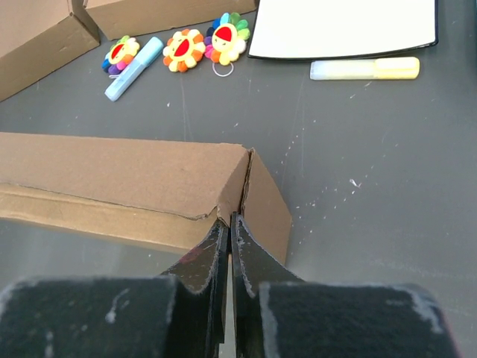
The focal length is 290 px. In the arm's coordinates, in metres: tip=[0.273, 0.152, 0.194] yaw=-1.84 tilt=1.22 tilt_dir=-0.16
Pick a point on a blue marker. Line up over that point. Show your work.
Blue marker: at (150, 52)
Where the gripper would land: (276, 248)
Offset right in the image ≈ -0.183 m
Offset up in the image ≈ 0.298 m
Image right, in the arm's axes = (cos(yaw), sin(yaw)) = (cos(-1.84), sin(-1.84)) = (-0.266, -0.964)
Image up, in the arm's axes = (-sin(yaw), cos(yaw)) = (0.964, -0.266)
Move = offset right · image right + offset up · image up = -0.183 · (-0.266, -0.964) + 0.298 · (0.964, -0.266) = (0.336, 0.097) m
New position = tip + move = (0.273, 0.152) + (0.336, 0.097) = (0.609, 0.249) m
Distance to move = √(0.336² + 0.097²) = 0.350 m
Lined up to begin with (within 0.02 m)? 0.350 ≥ 0.02, so no
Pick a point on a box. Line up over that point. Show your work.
Box: at (156, 194)
Where the gripper would land: (276, 248)
Offset right in the image ≈ -0.038 m
Offset up in the image ≈ 0.015 m
Image right, in the arm's axes = (cos(yaw), sin(yaw)) = (cos(-1.84), sin(-1.84)) = (-0.266, -0.964)
Image up, in the arm's axes = (-sin(yaw), cos(yaw)) = (0.964, -0.266)
Move = offset right · image right + offset up · image up = -0.038 · (-0.266, -0.964) + 0.015 · (0.964, -0.266) = (0.025, 0.033) m
New position = tip + move = (0.273, 0.152) + (0.025, 0.033) = (0.298, 0.185) m
Distance to move = √(0.025² + 0.033²) = 0.041 m
Lined up to begin with (within 0.02 m)? 0.041 ≥ 0.02, so no
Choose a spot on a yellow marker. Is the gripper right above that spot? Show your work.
Yellow marker: at (398, 67)
Where the gripper would land: (276, 248)
Offset right in the image ≈ 0.140 m
Offset up in the image ≈ 0.194 m
Image right, in the arm's axes = (cos(yaw), sin(yaw)) = (cos(-1.84), sin(-1.84)) = (-0.266, -0.964)
Image up, in the arm's axes = (-sin(yaw), cos(yaw)) = (0.964, -0.266)
Move = offset right · image right + offset up · image up = 0.140 · (-0.266, -0.964) + 0.194 · (0.964, -0.266) = (0.150, -0.187) m
New position = tip + move = (0.273, 0.152) + (0.150, -0.187) = (0.423, -0.035) m
Distance to move = √(0.150² + (-0.187)²) = 0.240 m
Lined up (within 0.02 m)? 0.240 ≥ 0.02, so no
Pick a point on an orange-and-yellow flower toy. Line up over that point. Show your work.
Orange-and-yellow flower toy: at (184, 50)
Where the gripper would land: (276, 248)
Offset right in the image ≈ -0.124 m
Offset up in the image ≈ 0.283 m
Image right, in the arm's axes = (cos(yaw), sin(yaw)) = (cos(-1.84), sin(-1.84)) = (-0.266, -0.964)
Image up, in the arm's axes = (-sin(yaw), cos(yaw)) = (0.964, -0.266)
Move = offset right · image right + offset up · image up = -0.124 · (-0.266, -0.964) + 0.283 · (0.964, -0.266) = (0.306, 0.044) m
New position = tip + move = (0.273, 0.152) + (0.306, 0.044) = (0.579, 0.196) m
Distance to move = √(0.306² + 0.044²) = 0.309 m
Lined up to begin with (within 0.02 m)? 0.309 ≥ 0.02, so no
